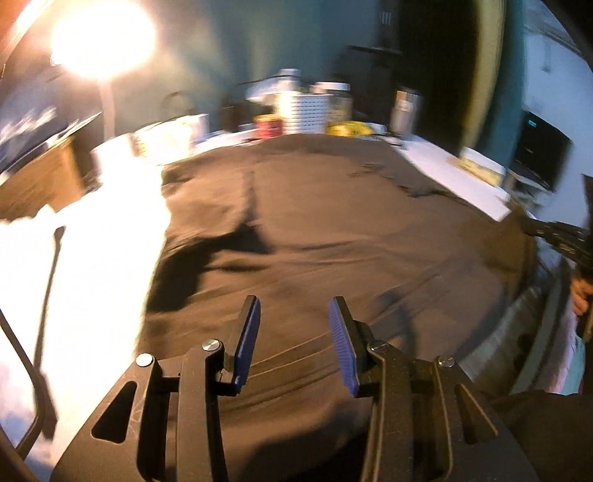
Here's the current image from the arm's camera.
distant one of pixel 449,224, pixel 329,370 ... Pixel 449,224
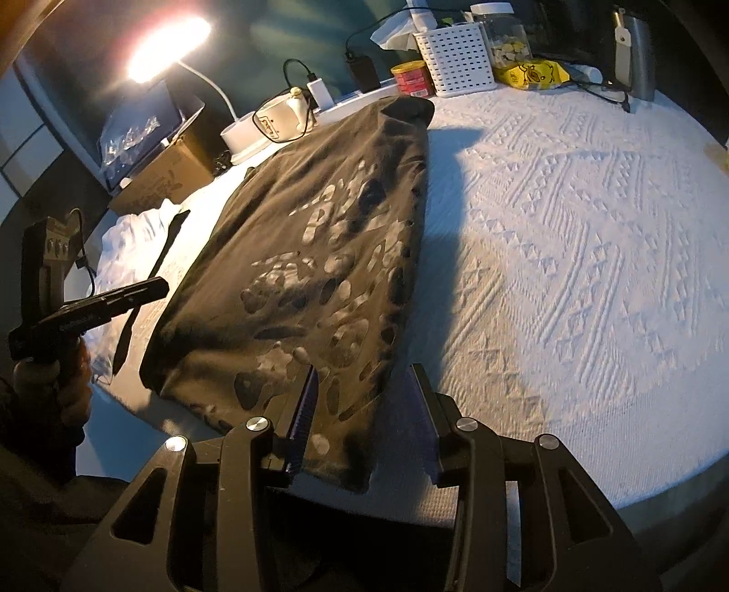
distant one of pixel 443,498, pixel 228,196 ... Pixel 228,196
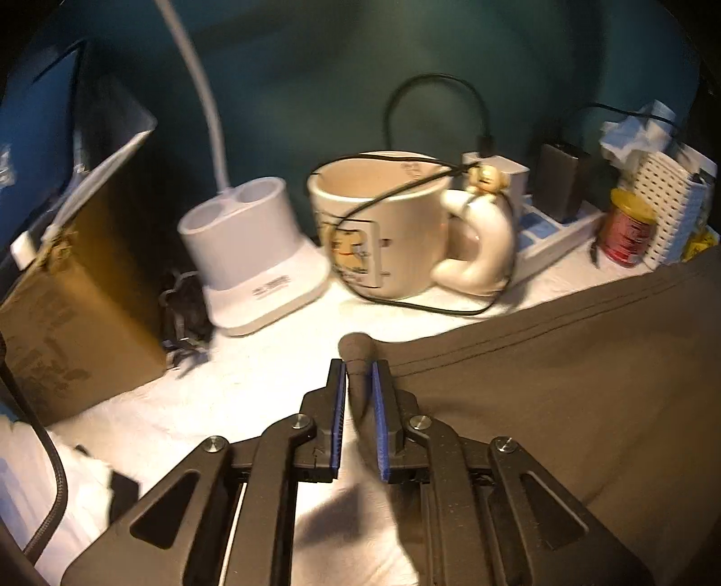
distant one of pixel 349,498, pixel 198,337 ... Pixel 198,337
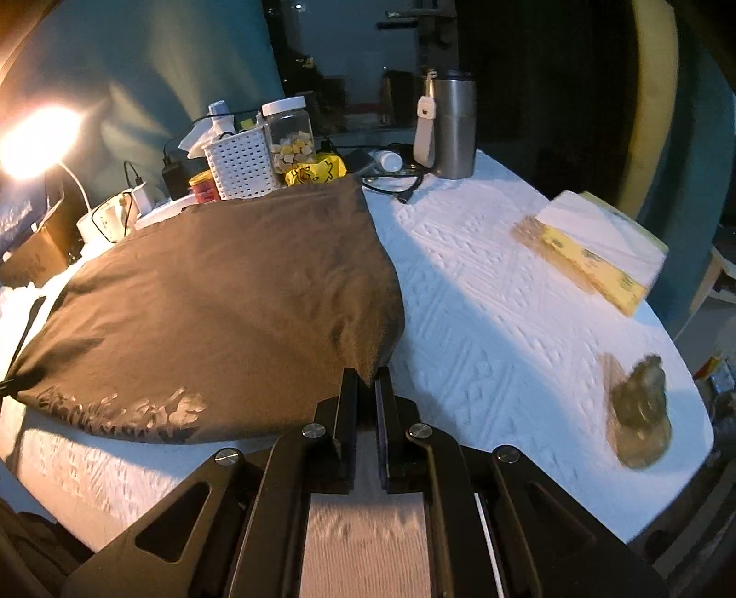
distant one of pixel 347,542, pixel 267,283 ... Pixel 267,283
